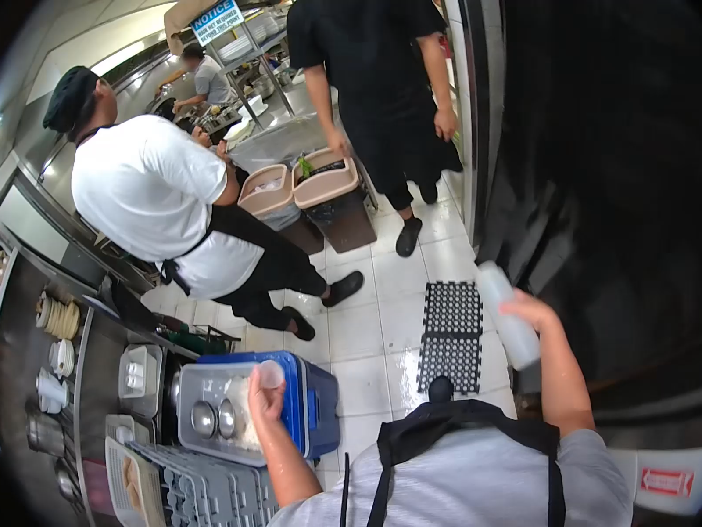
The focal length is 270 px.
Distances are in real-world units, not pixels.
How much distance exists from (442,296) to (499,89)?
977 millimetres

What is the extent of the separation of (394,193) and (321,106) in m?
0.546

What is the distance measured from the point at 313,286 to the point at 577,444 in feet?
3.649

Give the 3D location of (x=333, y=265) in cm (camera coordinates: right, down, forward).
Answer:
(-10.7, 1.0, 163.3)

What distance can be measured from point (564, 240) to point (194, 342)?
5.839 feet

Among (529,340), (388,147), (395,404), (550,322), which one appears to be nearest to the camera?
(550,322)

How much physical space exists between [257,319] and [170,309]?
1.480 m

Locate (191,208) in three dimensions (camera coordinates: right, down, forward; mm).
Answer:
(-430, -144, 619)

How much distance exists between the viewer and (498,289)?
0.468m

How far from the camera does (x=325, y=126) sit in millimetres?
949

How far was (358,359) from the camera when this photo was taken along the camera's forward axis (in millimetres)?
1278

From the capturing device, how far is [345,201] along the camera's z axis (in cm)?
129.1

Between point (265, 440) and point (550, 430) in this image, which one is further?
point (265, 440)

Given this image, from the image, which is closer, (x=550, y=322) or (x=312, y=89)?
(x=550, y=322)

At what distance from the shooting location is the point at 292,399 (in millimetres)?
865

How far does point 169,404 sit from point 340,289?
1.081m

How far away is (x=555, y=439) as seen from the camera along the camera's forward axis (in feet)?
0.634

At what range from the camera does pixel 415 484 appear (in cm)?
19.3

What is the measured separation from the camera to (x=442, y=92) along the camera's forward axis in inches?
29.08

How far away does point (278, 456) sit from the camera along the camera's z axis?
0.363m

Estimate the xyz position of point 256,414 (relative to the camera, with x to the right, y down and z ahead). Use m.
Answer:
(-0.174, 0.268, 0.408)

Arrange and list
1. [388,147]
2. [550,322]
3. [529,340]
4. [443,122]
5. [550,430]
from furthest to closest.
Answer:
[388,147] → [443,122] → [529,340] → [550,322] → [550,430]

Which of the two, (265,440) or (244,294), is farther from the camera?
(244,294)
